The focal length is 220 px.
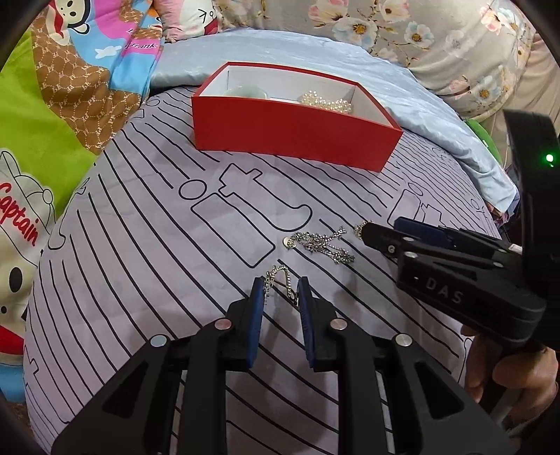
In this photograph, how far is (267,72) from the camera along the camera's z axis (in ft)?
0.94

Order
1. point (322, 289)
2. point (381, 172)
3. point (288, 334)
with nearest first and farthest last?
1. point (288, 334)
2. point (322, 289)
3. point (381, 172)

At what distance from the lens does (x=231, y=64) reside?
0.27 meters

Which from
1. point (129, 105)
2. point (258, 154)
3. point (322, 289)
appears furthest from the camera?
point (129, 105)

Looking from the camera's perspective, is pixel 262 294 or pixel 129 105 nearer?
pixel 262 294

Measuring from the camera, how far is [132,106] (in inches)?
10.85

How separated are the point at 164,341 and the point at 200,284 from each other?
77mm

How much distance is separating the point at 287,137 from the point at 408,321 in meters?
0.21

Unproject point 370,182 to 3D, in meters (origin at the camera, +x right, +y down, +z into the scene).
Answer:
(0.105, -0.052, 0.229)

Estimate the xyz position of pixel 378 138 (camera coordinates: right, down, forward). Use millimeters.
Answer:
(108, -97, 204)

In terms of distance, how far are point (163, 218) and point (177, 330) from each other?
0.09 metres

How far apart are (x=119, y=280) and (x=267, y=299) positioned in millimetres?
113

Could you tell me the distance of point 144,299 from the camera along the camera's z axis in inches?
4.87

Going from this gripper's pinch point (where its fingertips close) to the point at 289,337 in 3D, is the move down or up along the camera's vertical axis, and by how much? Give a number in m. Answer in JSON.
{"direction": "down", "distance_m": 0.039}

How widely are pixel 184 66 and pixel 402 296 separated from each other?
19.54 inches

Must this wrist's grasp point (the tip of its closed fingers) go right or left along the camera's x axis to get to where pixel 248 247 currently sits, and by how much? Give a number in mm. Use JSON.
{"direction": "left", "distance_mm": 24}

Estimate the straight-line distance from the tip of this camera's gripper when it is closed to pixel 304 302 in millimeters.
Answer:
37

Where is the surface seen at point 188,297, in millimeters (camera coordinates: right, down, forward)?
(-63, 48, 133)

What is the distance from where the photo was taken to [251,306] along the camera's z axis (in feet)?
0.30

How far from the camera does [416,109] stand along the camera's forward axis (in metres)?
0.41

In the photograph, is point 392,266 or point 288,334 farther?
point 392,266

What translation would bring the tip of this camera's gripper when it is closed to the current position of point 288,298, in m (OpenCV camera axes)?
(0.006, 0.015, 0.015)

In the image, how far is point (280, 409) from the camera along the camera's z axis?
100 mm

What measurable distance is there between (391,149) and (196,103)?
216 mm

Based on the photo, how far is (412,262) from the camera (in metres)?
0.08

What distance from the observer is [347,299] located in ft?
0.50

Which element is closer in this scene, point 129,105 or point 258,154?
point 258,154
